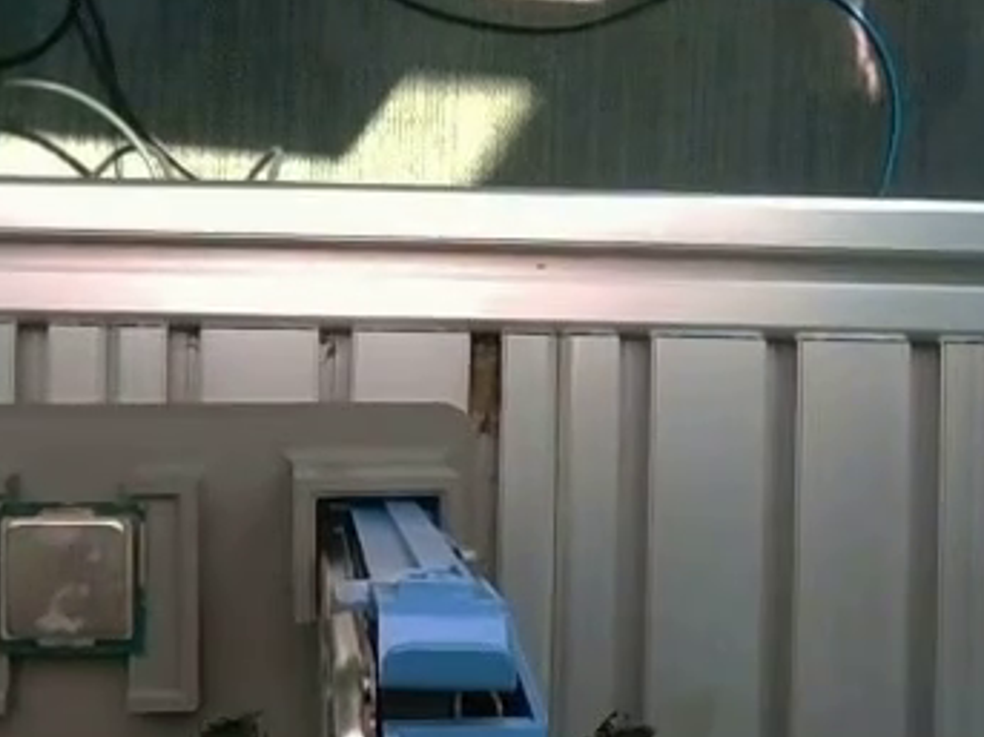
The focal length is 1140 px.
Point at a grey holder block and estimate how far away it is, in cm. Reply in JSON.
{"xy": [164, 675], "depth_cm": 27.9}
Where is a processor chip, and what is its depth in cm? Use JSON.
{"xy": [64, 554], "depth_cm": 27.5}
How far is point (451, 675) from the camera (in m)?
0.140
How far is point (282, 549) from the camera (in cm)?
29.0
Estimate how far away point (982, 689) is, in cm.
30.2
